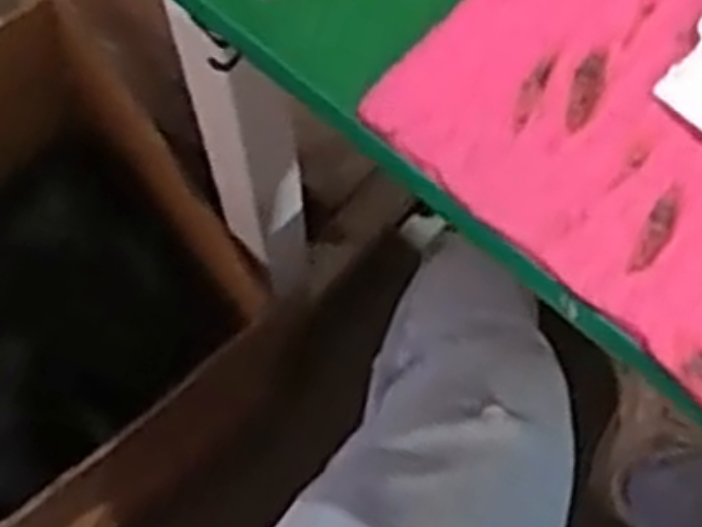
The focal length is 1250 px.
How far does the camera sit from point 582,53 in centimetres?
37.9

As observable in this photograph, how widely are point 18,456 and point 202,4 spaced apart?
30.46 inches

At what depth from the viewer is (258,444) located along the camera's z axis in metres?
1.060

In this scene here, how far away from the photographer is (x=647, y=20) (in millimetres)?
380

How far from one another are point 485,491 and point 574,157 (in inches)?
11.28

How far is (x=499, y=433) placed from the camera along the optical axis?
25.35 inches

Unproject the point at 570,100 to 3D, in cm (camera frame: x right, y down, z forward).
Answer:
(6.6, -4.9, 37.5)

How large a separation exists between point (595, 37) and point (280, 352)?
729 mm

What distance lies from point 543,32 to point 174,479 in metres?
0.742

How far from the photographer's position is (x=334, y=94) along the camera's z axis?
0.380 metres

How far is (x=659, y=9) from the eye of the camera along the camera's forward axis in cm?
38.1

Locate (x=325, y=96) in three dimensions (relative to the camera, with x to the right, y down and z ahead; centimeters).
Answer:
(-0.8, -5.1, 38.0)

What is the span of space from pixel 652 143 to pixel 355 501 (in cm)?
29.5

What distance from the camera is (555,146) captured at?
1.221 feet

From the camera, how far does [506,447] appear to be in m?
0.639

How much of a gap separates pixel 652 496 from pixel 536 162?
25.39 inches

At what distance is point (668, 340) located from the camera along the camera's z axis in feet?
1.170

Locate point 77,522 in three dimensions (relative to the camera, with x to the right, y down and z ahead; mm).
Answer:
(-213, 201, 985)
